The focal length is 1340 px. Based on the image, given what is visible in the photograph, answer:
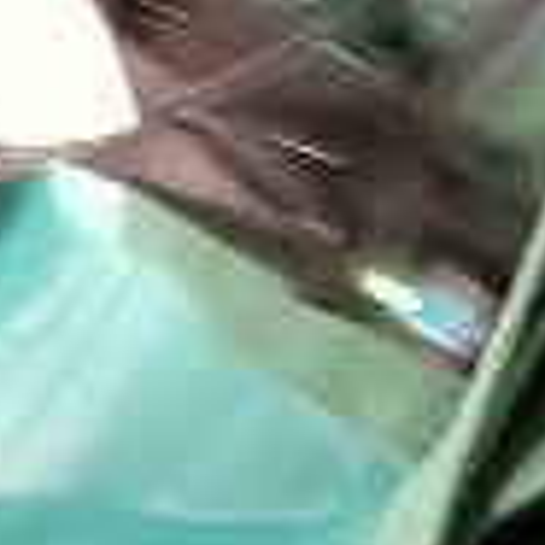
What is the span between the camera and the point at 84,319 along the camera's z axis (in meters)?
0.681

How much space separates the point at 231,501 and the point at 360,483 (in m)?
0.071

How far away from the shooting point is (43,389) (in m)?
0.690

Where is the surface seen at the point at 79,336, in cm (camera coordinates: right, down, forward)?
(-9.7, 3.3, 68.1)

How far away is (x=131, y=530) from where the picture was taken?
0.631m

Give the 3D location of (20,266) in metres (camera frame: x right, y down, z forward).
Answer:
(-0.133, -0.003, 0.720)

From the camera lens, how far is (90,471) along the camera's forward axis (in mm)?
657

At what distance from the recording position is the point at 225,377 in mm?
613

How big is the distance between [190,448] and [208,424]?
1.5cm

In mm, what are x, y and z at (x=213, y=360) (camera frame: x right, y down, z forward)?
(-27, 41, 620)

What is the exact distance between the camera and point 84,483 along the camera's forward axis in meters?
0.658

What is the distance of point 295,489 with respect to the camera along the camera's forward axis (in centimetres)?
57.5

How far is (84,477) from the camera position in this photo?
2.160ft

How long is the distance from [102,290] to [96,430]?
71 mm

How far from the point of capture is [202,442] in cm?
61.4
